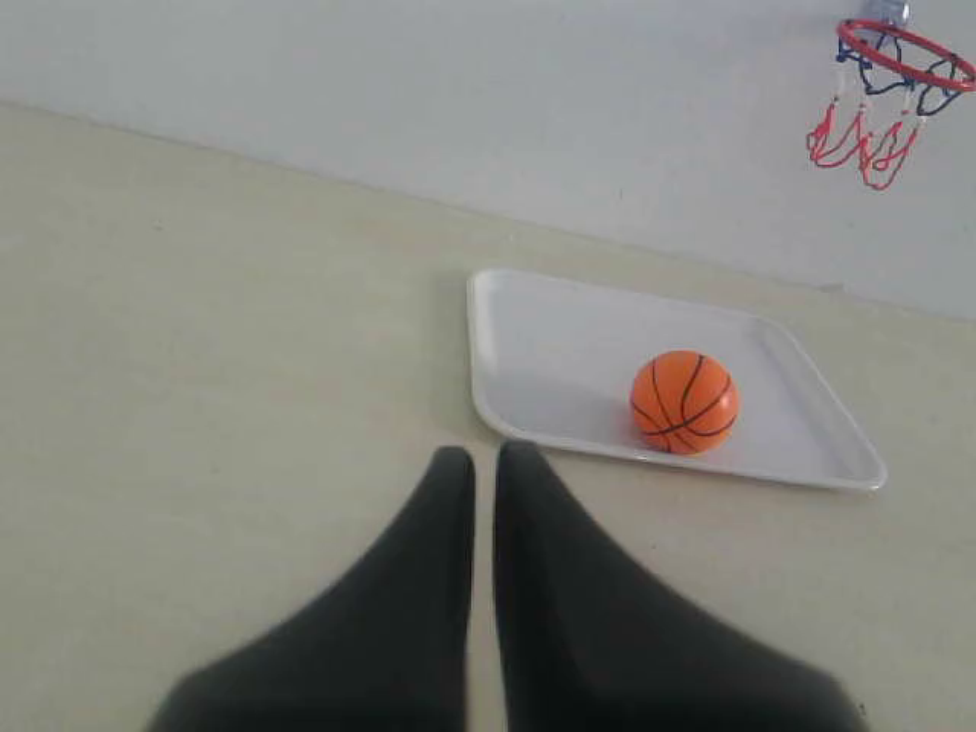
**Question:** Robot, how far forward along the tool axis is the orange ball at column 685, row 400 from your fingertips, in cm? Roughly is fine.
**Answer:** Roughly 27 centimeters.

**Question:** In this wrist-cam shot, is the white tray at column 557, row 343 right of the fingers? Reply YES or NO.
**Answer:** YES.

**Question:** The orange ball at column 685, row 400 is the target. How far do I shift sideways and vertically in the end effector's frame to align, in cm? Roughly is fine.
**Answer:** 11 centimeters right, 11 centimeters down.

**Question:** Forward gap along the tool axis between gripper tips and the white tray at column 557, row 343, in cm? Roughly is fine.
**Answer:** Roughly 38 centimeters.

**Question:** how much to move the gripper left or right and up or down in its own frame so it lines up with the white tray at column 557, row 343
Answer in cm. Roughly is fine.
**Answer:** 5 centimeters right, 12 centimeters down.

